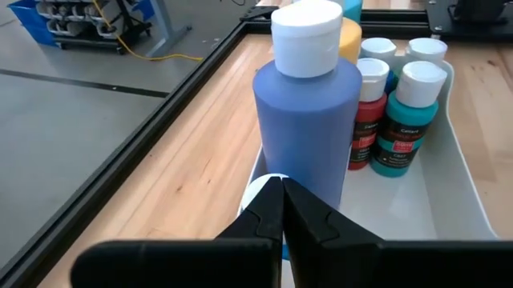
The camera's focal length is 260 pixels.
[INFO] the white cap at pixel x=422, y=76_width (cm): 2.7
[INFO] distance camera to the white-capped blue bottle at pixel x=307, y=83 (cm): 10.7
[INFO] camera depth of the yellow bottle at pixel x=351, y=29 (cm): 14.6
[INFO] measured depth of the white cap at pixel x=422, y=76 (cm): 17.0
